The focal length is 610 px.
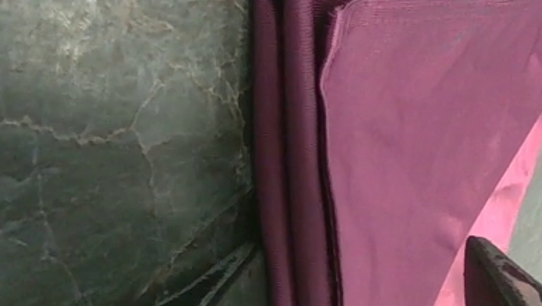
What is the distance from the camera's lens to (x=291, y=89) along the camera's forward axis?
13.1cm

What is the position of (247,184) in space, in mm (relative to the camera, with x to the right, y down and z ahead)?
(-5, 7, 142)

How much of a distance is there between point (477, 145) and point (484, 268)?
0.127 m

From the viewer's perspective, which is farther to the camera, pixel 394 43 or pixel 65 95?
pixel 394 43

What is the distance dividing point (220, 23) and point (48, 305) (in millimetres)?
59

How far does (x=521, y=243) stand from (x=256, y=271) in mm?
321

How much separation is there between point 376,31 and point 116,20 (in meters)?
0.069

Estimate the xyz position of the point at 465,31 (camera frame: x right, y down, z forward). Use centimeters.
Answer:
(6.1, -3.9, 18.7)

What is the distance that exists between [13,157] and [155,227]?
34 mm

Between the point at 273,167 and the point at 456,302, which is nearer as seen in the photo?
the point at 273,167

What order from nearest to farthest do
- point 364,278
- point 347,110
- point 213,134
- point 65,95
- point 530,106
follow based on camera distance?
point 65,95 < point 213,134 < point 347,110 < point 364,278 < point 530,106

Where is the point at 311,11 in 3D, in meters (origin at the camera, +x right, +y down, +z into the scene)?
(0.009, -0.029, 0.129)

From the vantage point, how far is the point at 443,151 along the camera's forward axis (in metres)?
0.209

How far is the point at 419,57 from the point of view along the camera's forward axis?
0.172 meters

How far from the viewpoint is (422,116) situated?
187 millimetres

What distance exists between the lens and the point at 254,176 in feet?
0.468

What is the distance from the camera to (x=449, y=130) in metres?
0.206

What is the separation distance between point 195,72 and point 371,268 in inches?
4.00

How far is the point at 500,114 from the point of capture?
0.787 feet

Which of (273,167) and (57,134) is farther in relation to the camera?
(273,167)

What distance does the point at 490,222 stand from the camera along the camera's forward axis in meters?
0.278

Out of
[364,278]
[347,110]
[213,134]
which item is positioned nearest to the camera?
[213,134]

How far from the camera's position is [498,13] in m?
0.201
